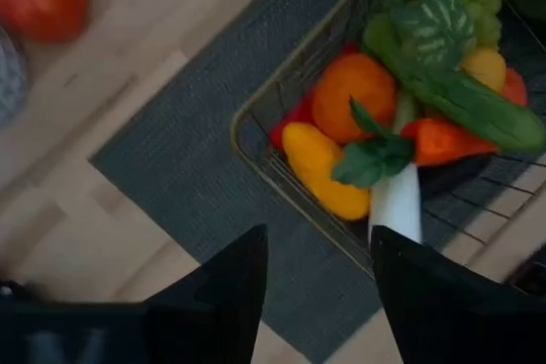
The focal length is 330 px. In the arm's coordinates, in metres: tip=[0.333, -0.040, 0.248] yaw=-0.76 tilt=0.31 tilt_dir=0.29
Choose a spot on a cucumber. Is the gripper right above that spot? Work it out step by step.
Cucumber: pixel (472, 101)
Where the gripper would land: (265, 184)
Error right in the image ≈ 0.138 m
Error up in the image ≈ 0.069 m
Image right, in the arm's axes = (cos(yaw), sin(yaw)) = (cos(-0.76), sin(-0.76)) = (0.725, -0.689)
Image up, in the arm's axes = (-sin(yaw), cos(yaw)) = (0.689, 0.725)
Move = error right × image right + error up × image up = 0.138 × (0.725, -0.689) + 0.069 × (0.689, 0.725) = (0.148, -0.045) m
Goal = tip + move = (0.333, -0.040) + (0.148, -0.045) = (0.481, -0.085) m
Length of the move = √(0.148² + (-0.045)²) = 0.155 m
Lined up (within 0.02 m)? 0.155 ≥ 0.02, so no
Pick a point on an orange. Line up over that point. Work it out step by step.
Orange: pixel (364, 90)
Where the gripper would land: (265, 184)
Error right in the image ≈ 0.071 m
Error up in the image ≈ 0.083 m
Image right, in the arm's axes = (cos(yaw), sin(yaw)) = (cos(-0.76), sin(-0.76)) = (0.725, -0.689)
Image up, in the arm's axes = (-sin(yaw), cos(yaw)) = (0.689, 0.725)
Move = error right × image right + error up × image up = 0.071 × (0.725, -0.689) + 0.083 × (0.689, 0.725) = (0.109, 0.011) m
Goal = tip + move = (0.333, -0.040) + (0.109, 0.011) = (0.442, -0.029) m
Length of the move = √(0.109² + 0.011²) = 0.110 m
Lined up before the move (within 0.02 m)? 0.110 ≥ 0.02, so no
